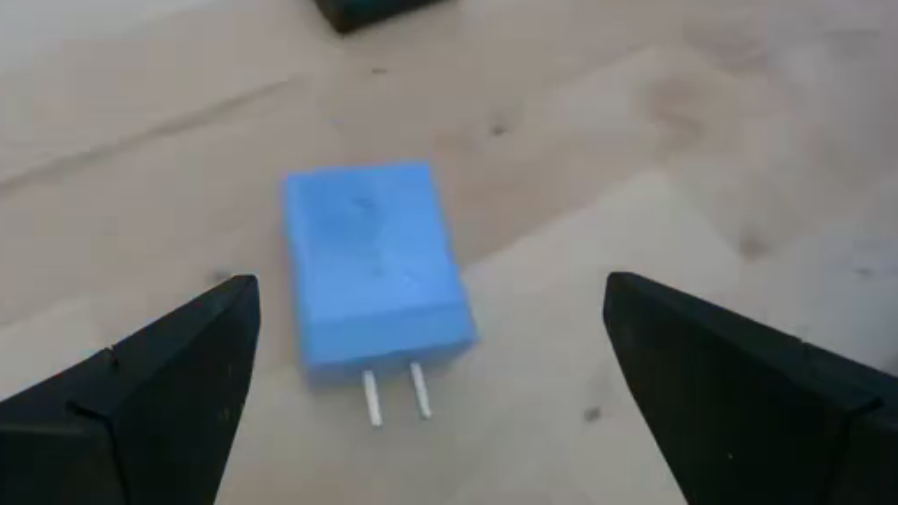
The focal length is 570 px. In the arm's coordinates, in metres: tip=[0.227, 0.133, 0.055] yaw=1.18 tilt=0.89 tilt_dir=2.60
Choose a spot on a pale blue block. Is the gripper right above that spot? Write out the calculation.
Pale blue block: pixel (376, 267)
Going straight down, the gripper lands at: (382, 358)
Error right in the picture ≈ -0.002 m
Error up in the picture ≈ 0.024 m
Picture right, in the arm's axes = (cos(yaw), sin(yaw)) = (cos(1.18), sin(1.18)) = (0.381, 0.925)
Picture up, in the arm's axes = (-sin(yaw), cos(yaw)) = (-0.925, 0.381)
Move = error right × picture right + error up × picture up = -0.002 × (0.381, 0.925) + 0.024 × (-0.925, 0.381) = (-0.023, 0.007) m
Goal = tip + move = (0.227, 0.133) + (-0.023, 0.007) = (0.204, 0.140) m
Distance to move = √((-0.023)² + 0.007²) = 0.024 m
Lined up (within 0.02 m)? 0.024 ≥ 0.02, so no
